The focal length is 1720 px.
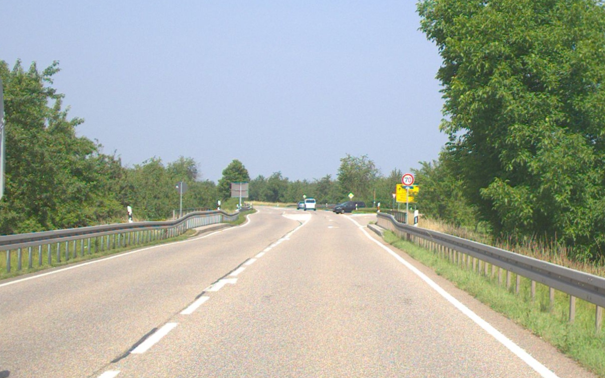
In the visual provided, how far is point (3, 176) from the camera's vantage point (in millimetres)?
13234

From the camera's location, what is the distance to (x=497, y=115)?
54.3 m

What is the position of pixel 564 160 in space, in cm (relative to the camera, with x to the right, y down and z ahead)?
(819, -88, 5352)

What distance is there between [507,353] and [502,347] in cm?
57

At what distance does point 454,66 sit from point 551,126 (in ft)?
22.4

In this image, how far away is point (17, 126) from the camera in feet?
45.0

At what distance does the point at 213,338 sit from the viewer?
18535 mm

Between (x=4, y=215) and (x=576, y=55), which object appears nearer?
(x=4, y=215)

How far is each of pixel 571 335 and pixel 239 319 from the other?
4.78 metres

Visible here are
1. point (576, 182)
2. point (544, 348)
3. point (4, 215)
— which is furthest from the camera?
point (576, 182)

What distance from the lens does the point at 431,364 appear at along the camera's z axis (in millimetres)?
15928

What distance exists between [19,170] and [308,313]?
9.50 m

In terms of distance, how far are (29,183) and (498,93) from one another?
134 feet

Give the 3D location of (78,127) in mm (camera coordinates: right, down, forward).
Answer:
(-7131, -1954, 54984)

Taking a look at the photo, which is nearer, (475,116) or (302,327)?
(302,327)

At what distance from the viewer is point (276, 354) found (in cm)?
1678

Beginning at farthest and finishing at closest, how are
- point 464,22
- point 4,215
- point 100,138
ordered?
point 100,138
point 464,22
point 4,215

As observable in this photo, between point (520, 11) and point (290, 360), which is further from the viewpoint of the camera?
point (520, 11)

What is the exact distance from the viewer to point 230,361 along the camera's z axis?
1605cm

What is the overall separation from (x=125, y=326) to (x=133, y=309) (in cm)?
309

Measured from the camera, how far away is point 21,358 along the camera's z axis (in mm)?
16277

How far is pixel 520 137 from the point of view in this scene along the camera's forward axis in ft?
176

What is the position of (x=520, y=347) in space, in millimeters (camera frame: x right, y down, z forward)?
(2262, 1638, 17756)
